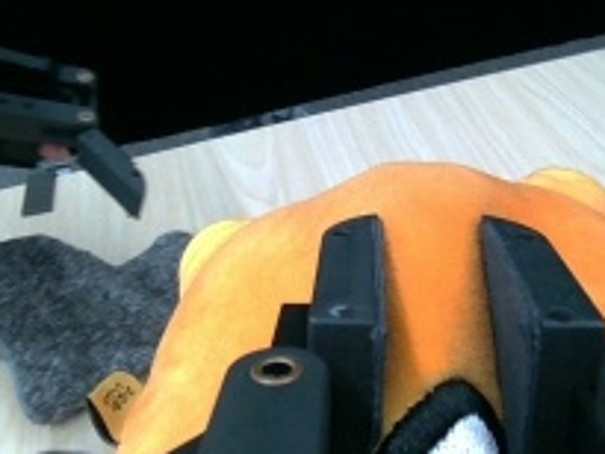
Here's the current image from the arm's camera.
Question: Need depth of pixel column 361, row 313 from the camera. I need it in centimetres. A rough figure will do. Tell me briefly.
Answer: Pixel column 361, row 313 appears at a camera distance of 7 centimetres.

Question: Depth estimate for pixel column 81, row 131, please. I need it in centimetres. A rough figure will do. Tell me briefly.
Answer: The depth of pixel column 81, row 131 is 29 centimetres.

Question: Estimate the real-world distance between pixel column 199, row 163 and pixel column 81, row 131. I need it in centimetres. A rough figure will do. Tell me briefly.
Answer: Between pixel column 199, row 163 and pixel column 81, row 131, the distance is 22 centimetres.

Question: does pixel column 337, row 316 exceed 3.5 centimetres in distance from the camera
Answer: yes

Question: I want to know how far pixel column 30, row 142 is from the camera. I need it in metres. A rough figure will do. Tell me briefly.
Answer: The depth of pixel column 30, row 142 is 0.29 metres.

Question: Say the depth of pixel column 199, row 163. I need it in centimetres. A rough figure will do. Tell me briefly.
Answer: In this image, the depth of pixel column 199, row 163 is roughly 51 centimetres.

